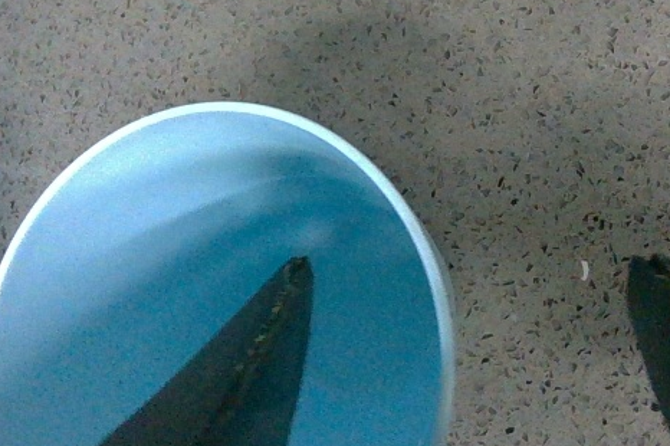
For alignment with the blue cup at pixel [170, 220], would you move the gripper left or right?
left
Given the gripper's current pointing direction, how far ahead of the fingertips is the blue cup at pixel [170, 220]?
0.020 metres
